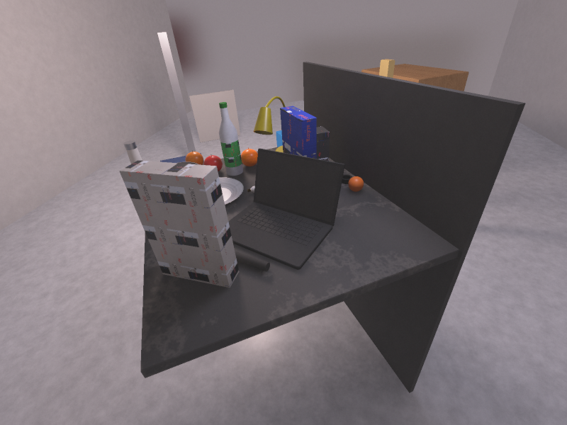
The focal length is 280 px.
distance camera to the bottle located at <229, 143> (mm) ... 1180
the box located at <183, 219> vs the ball located at <356, 183> nearer camera ... box
larger camera distance point <159, 367> or the laptop located at <289, 207> ... laptop located at <289, 207>
